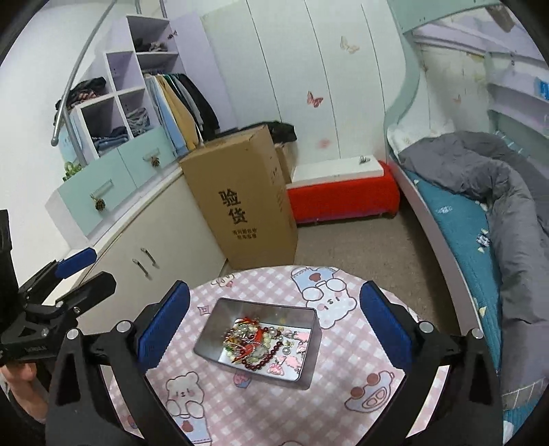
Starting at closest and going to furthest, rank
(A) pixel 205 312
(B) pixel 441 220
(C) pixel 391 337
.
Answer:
(C) pixel 391 337 → (A) pixel 205 312 → (B) pixel 441 220

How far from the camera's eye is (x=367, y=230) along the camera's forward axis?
54.66 inches

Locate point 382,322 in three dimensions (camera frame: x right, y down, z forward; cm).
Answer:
(4.9, 4.4, 7.9)

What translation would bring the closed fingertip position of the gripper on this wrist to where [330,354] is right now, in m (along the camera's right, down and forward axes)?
(0.075, 0.138, 0.108)

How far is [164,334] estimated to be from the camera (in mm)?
73

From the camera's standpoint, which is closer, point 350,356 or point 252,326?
point 350,356

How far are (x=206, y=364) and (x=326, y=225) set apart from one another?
55.11 inches

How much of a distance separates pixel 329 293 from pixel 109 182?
0.956 meters

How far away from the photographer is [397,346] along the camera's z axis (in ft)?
0.207

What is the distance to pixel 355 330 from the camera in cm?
25.3

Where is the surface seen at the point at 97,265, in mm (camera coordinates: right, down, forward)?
(-644, 151, 565)

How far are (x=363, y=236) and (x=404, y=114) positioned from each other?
3.210 feet

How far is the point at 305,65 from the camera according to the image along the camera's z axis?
1167mm

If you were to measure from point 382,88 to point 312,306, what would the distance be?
1.552m

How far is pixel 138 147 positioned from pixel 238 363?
1.071 metres

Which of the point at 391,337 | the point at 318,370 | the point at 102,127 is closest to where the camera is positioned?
the point at 391,337

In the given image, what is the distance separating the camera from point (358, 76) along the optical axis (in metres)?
1.133

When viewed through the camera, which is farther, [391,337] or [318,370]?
[318,370]

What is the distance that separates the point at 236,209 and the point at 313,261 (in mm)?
580

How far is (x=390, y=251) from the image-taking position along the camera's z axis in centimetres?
117.6

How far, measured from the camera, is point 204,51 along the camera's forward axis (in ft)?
3.641

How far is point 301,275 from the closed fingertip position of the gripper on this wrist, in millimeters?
246

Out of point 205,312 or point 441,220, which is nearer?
point 205,312

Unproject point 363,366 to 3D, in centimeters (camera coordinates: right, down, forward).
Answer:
(11.5, 18.2, 20.9)

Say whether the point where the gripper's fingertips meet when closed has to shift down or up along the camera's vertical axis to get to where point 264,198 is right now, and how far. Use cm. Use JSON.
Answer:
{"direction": "up", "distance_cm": 16.5}

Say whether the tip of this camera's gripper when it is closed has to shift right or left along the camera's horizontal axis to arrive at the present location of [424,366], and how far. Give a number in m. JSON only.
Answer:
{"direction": "right", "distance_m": 0.047}

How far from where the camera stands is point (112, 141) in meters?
0.727
